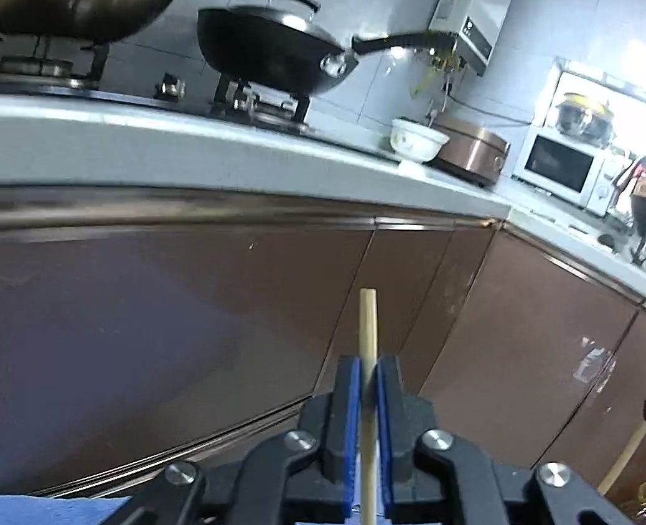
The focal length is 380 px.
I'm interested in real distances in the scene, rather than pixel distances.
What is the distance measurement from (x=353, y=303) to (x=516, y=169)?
46.88 inches

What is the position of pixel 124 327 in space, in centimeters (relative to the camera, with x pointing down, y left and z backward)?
(5.6, 17.5, -29.9)

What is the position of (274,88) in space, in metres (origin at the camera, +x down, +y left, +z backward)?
(-0.302, 0.092, -0.617)

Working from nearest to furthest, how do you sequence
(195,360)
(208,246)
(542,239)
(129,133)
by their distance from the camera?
(129,133)
(208,246)
(195,360)
(542,239)

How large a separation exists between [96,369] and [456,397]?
3.421 ft

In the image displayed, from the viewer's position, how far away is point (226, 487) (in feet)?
0.230

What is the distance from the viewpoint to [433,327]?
93.0 cm

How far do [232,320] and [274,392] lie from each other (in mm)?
182

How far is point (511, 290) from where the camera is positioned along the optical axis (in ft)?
3.096

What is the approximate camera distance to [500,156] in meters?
1.278

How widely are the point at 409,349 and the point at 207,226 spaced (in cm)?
67.6

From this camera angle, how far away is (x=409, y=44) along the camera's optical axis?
485 millimetres

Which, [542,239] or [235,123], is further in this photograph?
[542,239]

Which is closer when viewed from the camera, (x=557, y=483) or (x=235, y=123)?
(x=557, y=483)

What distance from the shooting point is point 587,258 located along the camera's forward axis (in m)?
0.794

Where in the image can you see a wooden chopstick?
(368, 444)

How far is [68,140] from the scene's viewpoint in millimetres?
196

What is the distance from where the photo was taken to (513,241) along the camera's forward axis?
93.3 cm
